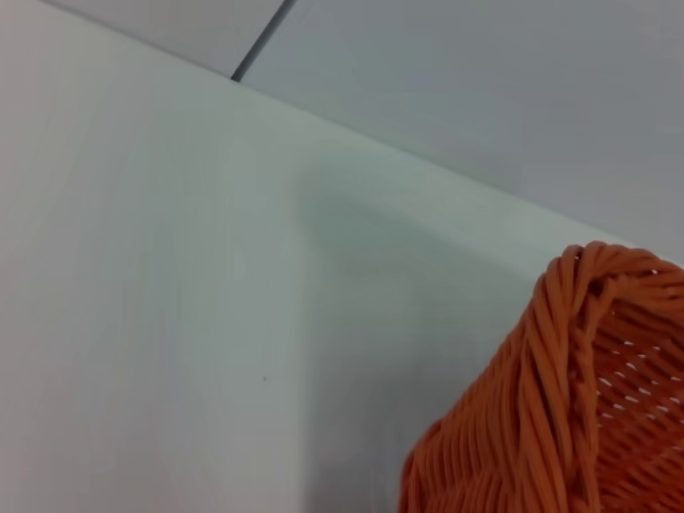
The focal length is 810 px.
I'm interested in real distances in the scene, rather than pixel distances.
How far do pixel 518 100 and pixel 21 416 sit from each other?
247 mm

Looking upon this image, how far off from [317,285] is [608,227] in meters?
0.205

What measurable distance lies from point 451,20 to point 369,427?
6.38 inches

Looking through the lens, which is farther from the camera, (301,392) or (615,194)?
(615,194)

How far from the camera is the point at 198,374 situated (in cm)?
26.9

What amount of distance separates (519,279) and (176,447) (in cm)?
20.6

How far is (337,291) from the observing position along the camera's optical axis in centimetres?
32.4

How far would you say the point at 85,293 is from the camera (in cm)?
26.2

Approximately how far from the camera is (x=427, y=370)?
32.8cm

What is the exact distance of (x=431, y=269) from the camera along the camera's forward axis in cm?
36.3

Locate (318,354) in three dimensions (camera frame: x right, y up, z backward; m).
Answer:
(-0.009, -0.037, -0.302)

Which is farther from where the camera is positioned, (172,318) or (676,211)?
(676,211)

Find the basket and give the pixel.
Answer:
(586, 445)

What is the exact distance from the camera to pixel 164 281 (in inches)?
11.08

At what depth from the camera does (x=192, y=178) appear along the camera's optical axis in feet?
1.023

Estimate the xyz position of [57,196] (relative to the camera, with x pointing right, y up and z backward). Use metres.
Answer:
(-0.097, 0.021, -0.275)

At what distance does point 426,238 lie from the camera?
1.220 feet
